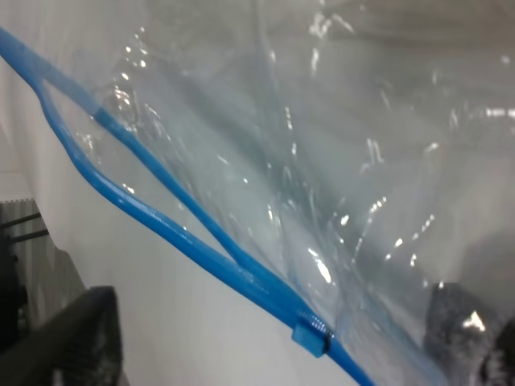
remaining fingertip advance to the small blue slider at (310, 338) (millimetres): 16
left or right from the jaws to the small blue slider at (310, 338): right
